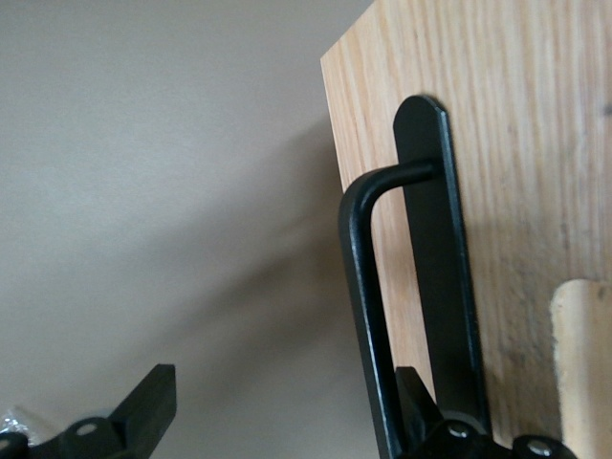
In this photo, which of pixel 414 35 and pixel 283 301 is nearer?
pixel 414 35

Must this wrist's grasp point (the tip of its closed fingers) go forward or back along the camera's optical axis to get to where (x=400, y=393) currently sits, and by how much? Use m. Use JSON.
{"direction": "back", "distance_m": 0.034}

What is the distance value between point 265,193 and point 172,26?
16.7 cm

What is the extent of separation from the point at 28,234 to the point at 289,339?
0.829ft

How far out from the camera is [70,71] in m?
0.305

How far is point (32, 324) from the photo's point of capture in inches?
12.49

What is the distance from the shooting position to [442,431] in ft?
0.330

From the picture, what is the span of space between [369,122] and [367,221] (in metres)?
0.068

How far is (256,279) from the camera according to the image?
1.209 feet

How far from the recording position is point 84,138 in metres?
0.313

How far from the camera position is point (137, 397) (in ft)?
0.390

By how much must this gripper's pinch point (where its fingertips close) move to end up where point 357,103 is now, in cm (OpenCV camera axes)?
(3.6, -11.6, 1.7)

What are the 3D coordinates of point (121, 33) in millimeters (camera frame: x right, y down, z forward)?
(-158, -170, 312)

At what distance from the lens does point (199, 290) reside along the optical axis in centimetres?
35.4

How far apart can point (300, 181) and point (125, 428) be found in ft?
0.940

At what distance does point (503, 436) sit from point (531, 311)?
5.1cm

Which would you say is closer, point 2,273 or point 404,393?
point 404,393

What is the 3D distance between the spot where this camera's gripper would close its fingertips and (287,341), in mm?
228

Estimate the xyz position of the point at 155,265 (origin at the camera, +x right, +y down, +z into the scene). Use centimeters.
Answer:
(-14.1, 2.8, 34.0)

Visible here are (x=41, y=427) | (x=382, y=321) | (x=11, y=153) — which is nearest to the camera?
(x=382, y=321)

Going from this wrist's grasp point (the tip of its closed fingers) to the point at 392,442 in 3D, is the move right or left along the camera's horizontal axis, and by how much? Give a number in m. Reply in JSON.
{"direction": "right", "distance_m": 0.040}

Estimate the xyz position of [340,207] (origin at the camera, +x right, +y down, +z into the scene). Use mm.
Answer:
(11, -9, 127)

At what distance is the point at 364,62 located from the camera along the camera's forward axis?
0.545ft

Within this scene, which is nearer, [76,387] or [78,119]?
[78,119]

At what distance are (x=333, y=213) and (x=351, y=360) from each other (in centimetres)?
16.3

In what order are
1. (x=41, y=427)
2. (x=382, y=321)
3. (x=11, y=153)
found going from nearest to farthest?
(x=382, y=321) → (x=11, y=153) → (x=41, y=427)

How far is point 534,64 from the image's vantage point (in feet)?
0.307
